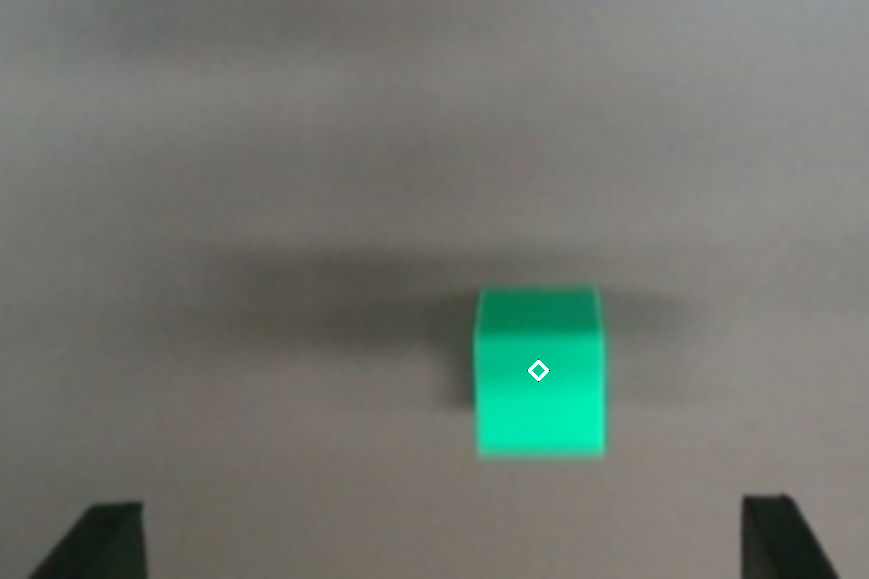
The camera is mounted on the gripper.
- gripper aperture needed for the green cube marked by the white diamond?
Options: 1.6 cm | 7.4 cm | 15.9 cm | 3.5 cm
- 3.5 cm
